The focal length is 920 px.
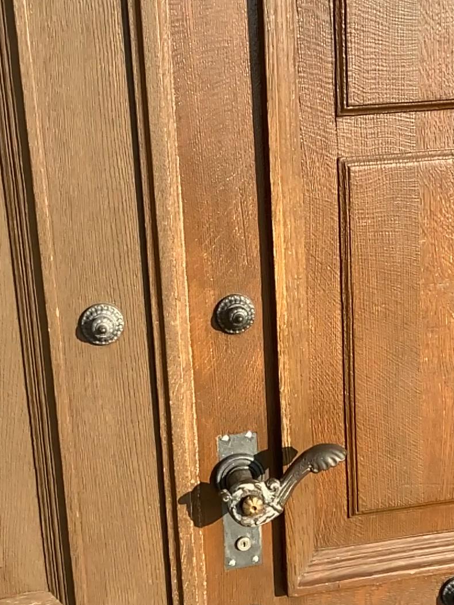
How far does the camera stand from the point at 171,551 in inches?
56.8

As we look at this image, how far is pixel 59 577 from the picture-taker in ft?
4.69

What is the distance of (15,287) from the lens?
1329mm

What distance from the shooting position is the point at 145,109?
128cm

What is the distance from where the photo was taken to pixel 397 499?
4.95 feet

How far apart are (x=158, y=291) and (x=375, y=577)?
0.61 meters

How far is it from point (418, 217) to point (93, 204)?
19.3 inches

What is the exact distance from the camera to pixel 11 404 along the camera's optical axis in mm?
1374

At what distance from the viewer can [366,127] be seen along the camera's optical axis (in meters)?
1.36

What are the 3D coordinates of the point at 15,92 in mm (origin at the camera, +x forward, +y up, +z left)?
(1264, 285, 286)

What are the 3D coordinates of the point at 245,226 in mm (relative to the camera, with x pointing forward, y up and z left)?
(1356, 112, -27)

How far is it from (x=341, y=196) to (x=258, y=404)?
343 millimetres

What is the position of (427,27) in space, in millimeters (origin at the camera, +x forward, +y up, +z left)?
(1334, 402, -293)

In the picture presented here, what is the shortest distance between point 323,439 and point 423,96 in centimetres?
55

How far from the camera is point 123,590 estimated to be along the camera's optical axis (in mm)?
1455

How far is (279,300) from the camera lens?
1.39m
